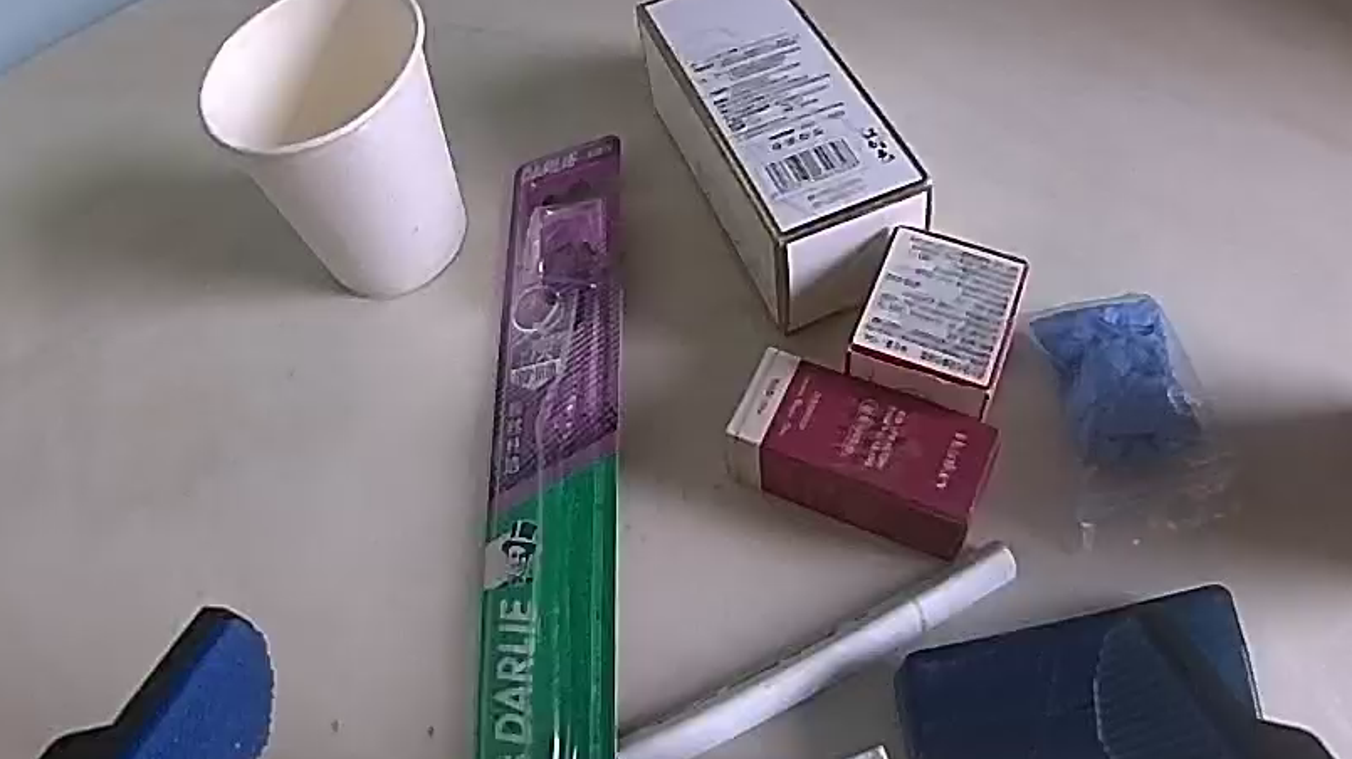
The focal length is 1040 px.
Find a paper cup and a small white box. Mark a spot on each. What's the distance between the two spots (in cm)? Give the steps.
Paper cup: pixel (338, 160), depth: about 25.9 cm
Small white box: pixel (938, 319), depth: about 25.1 cm
Difference across the image: about 15.9 cm
Depth difference = 25.9 - 25.1 = 0.8 cm
Straight-line distance = sqrt(difference across the image^2 + depth difference^2) = sqrt(15.9^2 + 0.8^2) = 15.9 cm
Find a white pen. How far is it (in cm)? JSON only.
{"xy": [817, 667], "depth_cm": 23.8}
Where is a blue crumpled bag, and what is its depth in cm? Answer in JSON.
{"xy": [1122, 378], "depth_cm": 26.0}
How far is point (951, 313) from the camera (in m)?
0.25
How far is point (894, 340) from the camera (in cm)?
24.9
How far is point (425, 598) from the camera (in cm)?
26.8
